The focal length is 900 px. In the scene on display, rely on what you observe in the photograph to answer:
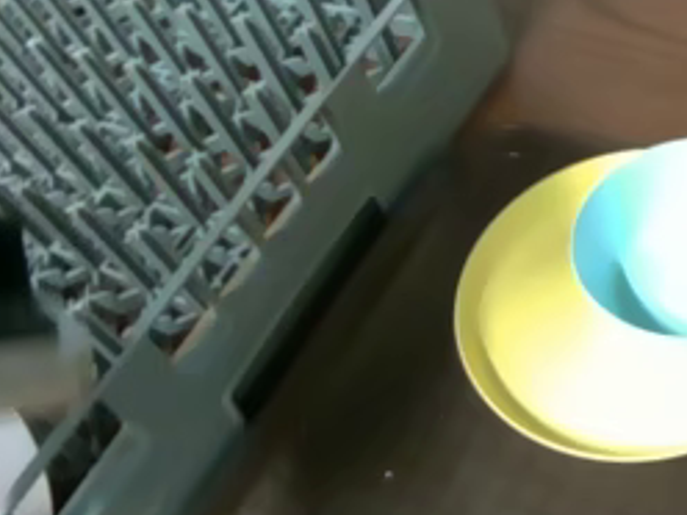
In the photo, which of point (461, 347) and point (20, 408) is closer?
point (20, 408)

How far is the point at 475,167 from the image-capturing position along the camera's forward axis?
1.794 feet

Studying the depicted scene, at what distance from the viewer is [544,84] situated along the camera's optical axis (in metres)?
0.57

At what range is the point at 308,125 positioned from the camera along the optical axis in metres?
0.49

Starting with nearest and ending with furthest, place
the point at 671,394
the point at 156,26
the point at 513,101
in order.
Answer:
the point at 671,394 < the point at 513,101 < the point at 156,26

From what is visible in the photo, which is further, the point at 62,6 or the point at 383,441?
the point at 62,6

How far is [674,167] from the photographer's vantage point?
1.433ft

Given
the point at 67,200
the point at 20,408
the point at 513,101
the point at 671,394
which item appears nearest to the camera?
the point at 20,408

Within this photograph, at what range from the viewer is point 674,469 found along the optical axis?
38.6 cm

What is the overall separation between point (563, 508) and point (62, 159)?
437mm

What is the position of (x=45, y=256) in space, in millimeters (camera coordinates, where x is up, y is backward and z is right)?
(0, -627, -192)

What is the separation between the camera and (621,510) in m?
0.39

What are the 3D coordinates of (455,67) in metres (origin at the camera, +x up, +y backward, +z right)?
(0.119, -0.564, 0.072)

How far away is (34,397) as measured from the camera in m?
0.30

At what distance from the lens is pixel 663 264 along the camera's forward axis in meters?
0.45

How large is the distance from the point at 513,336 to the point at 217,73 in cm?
33.0

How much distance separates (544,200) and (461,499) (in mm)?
170

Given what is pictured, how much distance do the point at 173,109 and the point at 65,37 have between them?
0.14 meters

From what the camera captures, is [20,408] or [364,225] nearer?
[20,408]

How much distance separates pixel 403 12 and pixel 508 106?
3.80 inches

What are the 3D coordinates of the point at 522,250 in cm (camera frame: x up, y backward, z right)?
(0.4, -47.9, 9.8)

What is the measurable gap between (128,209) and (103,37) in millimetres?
175

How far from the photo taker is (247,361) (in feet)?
1.60
